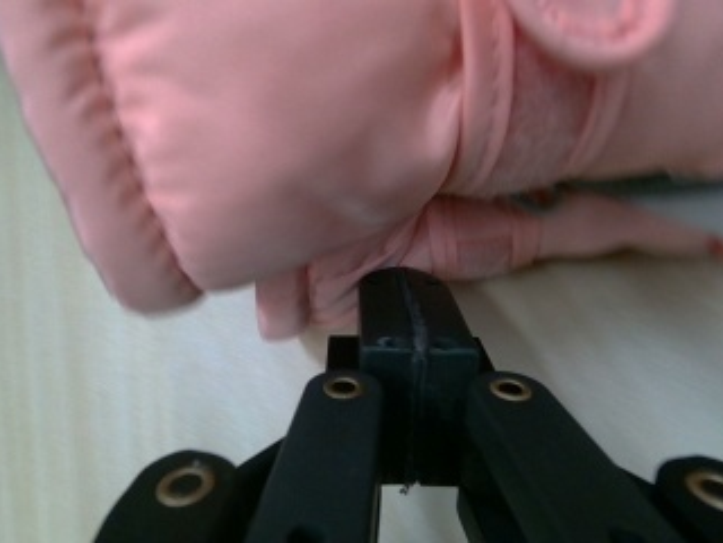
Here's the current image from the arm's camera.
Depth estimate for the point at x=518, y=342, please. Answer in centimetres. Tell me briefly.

It's 11.5 cm away.

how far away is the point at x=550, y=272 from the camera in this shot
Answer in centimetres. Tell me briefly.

It's about 12.1 cm away.

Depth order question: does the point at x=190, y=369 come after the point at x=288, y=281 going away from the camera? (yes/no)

yes

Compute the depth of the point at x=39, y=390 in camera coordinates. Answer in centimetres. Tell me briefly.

Roughly 13.8 cm.

